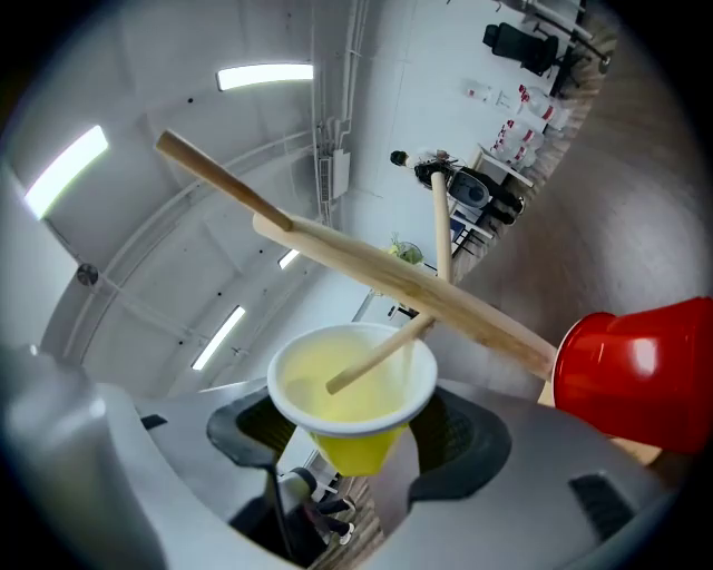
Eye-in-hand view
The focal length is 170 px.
Tell me which of the surface at (276, 148) and the wooden mug tree at pixel (446, 300) is more distant from the lens. surface at (276, 148)
i need the depth for the surface at (423, 232)
Use meters. Leave out the unit. 3.32
What's the depth to the surface at (497, 177)? Use meters. Leave out the unit. 1.77
So is the surface at (303, 323) further from the camera than 2 metres, would you say? Yes.
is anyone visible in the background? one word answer Yes
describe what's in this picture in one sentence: A gripper holds a yellow cup with a pale interior by a wooden rack with pegs, with a red cup at the right and people, large water jugs and an office chair in the room behind.
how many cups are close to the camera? There are two cups close to the camera.
